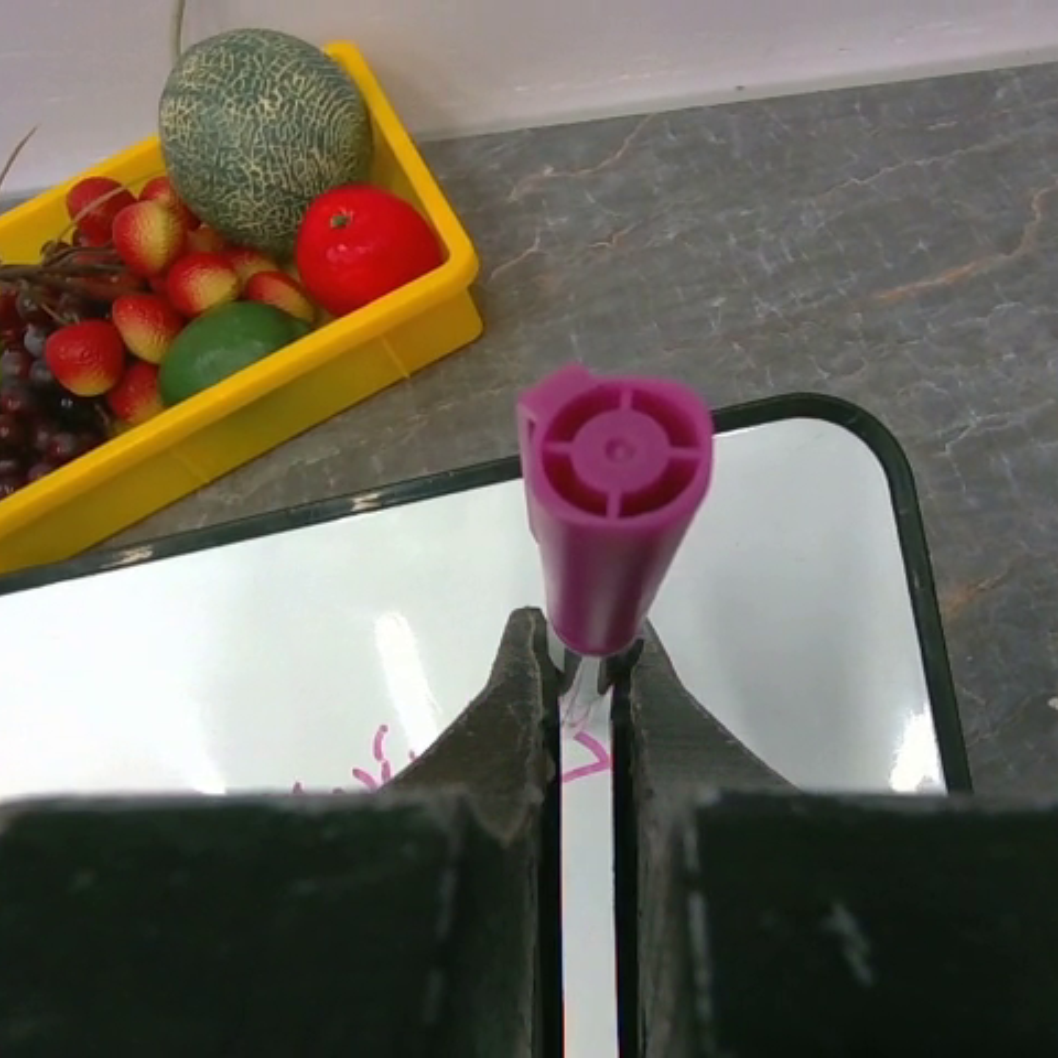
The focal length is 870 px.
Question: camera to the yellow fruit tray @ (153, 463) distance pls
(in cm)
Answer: Somewhere near 44.5 centimeters.

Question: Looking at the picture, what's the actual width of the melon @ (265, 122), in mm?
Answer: 113 millimeters or so.

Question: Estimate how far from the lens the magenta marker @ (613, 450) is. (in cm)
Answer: Depth: 6.3 centimeters.

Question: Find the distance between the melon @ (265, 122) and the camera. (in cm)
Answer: Approximately 45.5 centimeters.

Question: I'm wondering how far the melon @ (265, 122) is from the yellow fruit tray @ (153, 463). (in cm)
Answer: That's roughly 19.1 centimeters.

